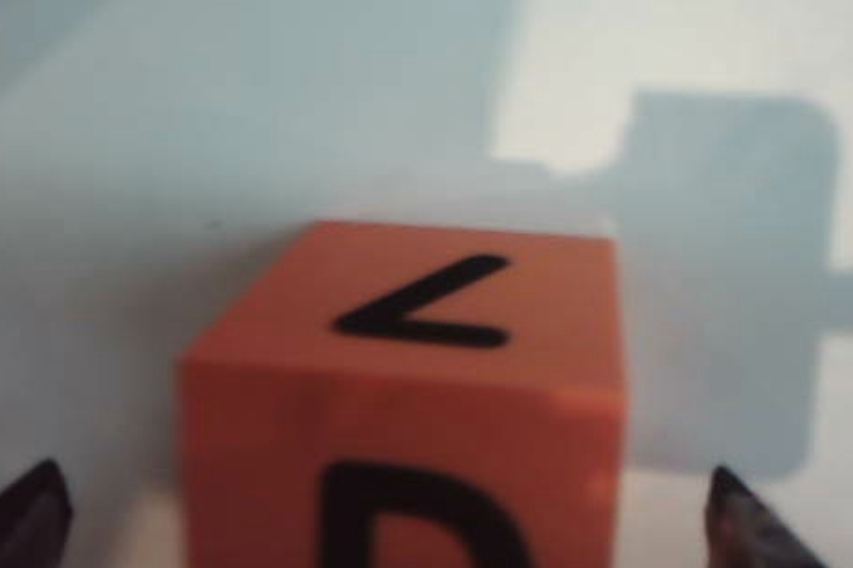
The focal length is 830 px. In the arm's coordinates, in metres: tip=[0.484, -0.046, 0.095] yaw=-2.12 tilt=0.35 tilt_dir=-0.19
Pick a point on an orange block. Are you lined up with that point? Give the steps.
Orange block: at (412, 418)
Spot straight below the gripper: (380, 496)
Error right in the image ≈ 0.004 m
Error up in the image ≈ 0.011 m
Image right, in the arm's axes = (cos(yaw), sin(yaw)) = (cos(-2.12), sin(-2.12)) = (-0.522, -0.853)
Image up, in the arm's axes = (-sin(yaw), cos(yaw)) = (0.853, -0.522)
Move = error right * image right + error up * image up = 0.004 * (-0.522, -0.853) + 0.011 * (0.853, -0.522) = (0.007, -0.009) m
Goal = tip + move = (0.484, -0.046) + (0.007, -0.009) = (0.491, -0.055) m
Length of the move = sqrt(0.007^2 + (-0.009)^2) = 0.011 m
Lined up (within 0.02 m)? 0.011 < 0.02, so yes
